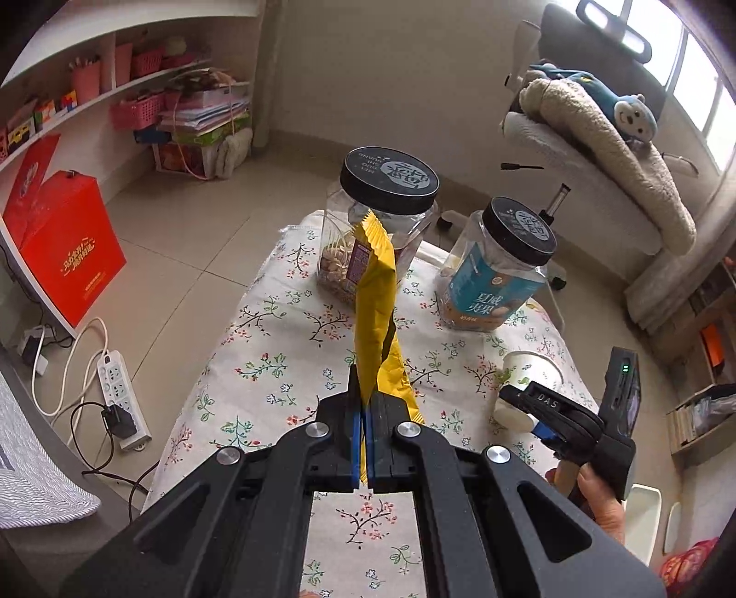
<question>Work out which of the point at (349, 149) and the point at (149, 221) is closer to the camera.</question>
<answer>The point at (149, 221).</answer>
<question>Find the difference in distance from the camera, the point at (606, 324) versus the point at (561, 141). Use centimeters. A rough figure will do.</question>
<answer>55 centimeters.</answer>
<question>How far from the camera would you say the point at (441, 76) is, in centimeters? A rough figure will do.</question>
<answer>76 centimeters.</answer>
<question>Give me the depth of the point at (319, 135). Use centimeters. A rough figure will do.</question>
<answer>105 centimeters.</answer>
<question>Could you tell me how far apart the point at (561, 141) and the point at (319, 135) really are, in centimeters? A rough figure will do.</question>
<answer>97 centimeters.</answer>
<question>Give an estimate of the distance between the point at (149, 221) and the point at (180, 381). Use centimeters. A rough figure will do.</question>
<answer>59 centimeters.</answer>
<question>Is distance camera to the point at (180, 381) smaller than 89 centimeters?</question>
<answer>Yes.</answer>
